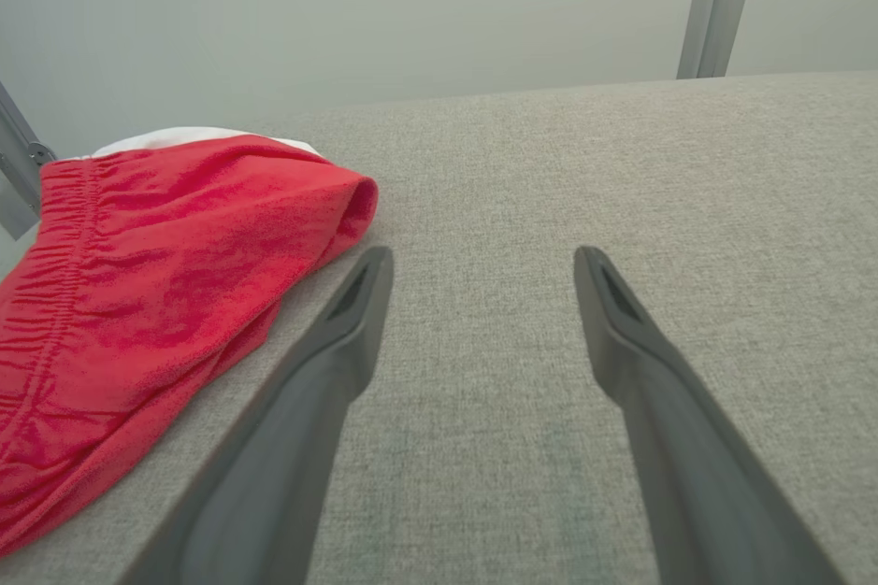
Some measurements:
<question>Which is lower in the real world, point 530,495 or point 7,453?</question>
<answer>Point 530,495</answer>
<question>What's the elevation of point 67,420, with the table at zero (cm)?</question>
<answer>Roughly 1.9 cm</answer>
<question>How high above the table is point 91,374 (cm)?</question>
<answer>Roughly 2.8 cm</answer>
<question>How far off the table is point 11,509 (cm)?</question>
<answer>Roughly 1.6 cm</answer>
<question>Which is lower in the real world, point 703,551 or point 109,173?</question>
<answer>Point 109,173</answer>
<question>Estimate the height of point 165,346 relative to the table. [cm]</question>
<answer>Roughly 2.2 cm</answer>
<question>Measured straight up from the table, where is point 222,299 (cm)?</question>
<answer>Roughly 2.5 cm</answer>
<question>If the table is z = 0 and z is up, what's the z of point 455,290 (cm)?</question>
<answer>Roughly 0.0 cm</answer>
